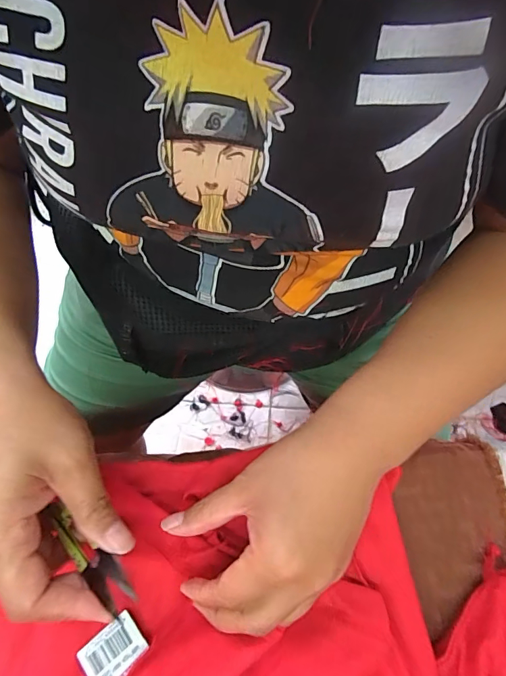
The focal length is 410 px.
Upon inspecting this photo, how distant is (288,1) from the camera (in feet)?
0.478

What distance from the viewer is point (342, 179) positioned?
0.183m

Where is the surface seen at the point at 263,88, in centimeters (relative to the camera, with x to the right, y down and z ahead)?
(0.4, -9.7, 16.2)

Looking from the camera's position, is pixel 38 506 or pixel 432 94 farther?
pixel 38 506

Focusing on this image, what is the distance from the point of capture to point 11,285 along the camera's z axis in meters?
0.256

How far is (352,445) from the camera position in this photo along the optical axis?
0.727 feet

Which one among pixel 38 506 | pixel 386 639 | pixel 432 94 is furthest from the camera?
pixel 386 639

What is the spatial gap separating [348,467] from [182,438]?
2.552 ft

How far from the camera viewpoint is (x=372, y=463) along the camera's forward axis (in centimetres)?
22.6

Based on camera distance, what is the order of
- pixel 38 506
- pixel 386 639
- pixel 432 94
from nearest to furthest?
pixel 432 94, pixel 38 506, pixel 386 639

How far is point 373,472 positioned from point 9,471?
184 millimetres

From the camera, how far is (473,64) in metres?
0.146

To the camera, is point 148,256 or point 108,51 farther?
point 148,256

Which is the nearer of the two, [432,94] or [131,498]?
[432,94]

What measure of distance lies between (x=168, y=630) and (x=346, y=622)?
105mm

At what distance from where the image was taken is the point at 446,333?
0.242m

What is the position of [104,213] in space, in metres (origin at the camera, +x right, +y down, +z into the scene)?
(-0.081, -0.067, 0.221)

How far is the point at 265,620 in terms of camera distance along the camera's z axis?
21.1 centimetres

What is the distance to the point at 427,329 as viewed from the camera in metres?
0.248

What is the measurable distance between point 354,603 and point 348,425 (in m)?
0.113

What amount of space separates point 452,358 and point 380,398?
47mm

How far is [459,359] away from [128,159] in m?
0.202

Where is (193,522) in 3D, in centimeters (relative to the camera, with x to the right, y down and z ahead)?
(-3.4, 10.5, 23.0)
